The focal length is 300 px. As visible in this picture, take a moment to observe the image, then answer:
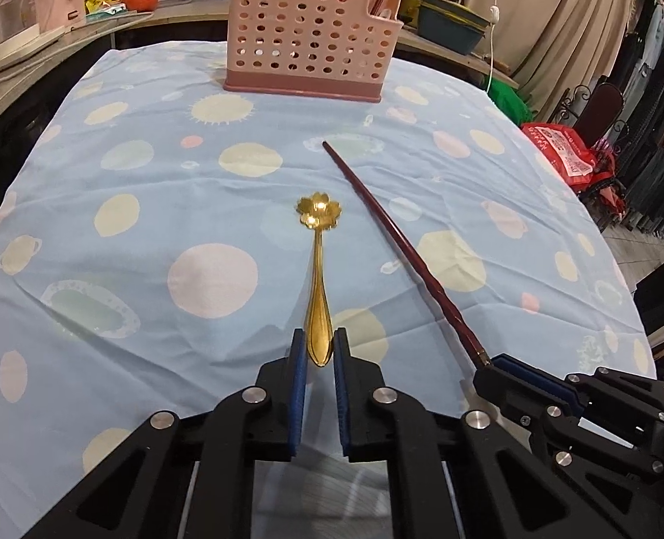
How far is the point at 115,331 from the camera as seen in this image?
0.121m

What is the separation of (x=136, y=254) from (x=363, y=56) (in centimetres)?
29.1

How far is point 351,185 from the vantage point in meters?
0.215

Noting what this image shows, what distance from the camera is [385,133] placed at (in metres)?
0.270

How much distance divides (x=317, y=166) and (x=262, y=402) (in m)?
0.185

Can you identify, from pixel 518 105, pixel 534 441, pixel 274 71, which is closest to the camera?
pixel 534 441

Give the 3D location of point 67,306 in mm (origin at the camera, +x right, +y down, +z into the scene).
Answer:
(-145, 22, 118)

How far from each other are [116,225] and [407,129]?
0.922ft

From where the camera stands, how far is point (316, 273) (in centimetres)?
16.5

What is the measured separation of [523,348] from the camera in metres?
0.165

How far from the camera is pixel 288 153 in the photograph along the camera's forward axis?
22.2 cm

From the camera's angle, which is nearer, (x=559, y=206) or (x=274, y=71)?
(x=274, y=71)

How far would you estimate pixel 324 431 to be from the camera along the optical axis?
0.396 ft

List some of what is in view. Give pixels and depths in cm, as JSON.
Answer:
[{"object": "golden spoon", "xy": [318, 279], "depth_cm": 16.3}]

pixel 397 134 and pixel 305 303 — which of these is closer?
pixel 305 303

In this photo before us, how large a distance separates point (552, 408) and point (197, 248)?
0.638 ft

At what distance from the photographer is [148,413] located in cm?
10.6

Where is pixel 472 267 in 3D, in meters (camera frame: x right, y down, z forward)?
(0.098, -0.001, 0.194)
